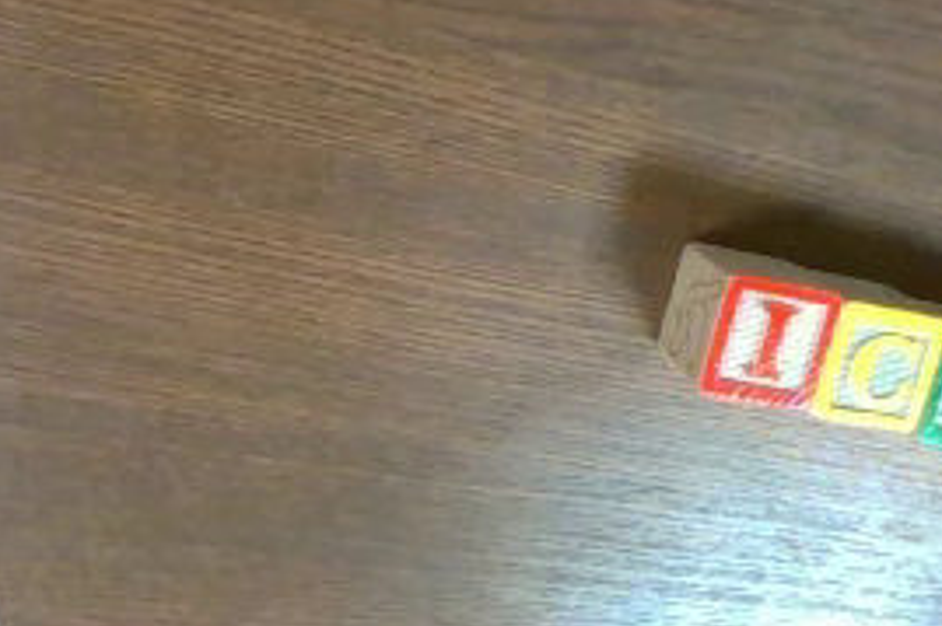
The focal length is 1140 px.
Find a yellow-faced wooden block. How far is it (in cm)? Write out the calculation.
Location: (884, 347)
Edges: (867, 426), (893, 310)
Apparent span = √((893 - 867)² + (426 - 310)²) = 119 px
True span ≈ 3.0 cm
Depth = focal length × true span / apparent span = 1140 × 3.0 / 119 = 28.7 cm
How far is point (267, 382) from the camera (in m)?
0.273
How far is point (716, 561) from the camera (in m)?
0.312
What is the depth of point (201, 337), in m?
0.267
